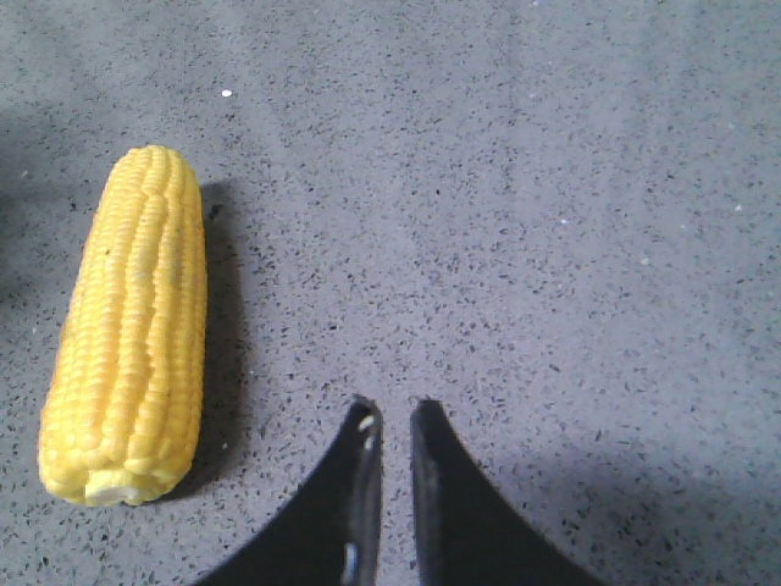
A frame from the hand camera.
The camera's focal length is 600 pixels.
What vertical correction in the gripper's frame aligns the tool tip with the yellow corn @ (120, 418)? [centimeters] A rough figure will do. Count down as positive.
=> 3
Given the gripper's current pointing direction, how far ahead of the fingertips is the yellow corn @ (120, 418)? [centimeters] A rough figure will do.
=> 6
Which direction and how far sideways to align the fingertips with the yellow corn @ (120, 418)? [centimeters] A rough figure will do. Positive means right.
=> -8
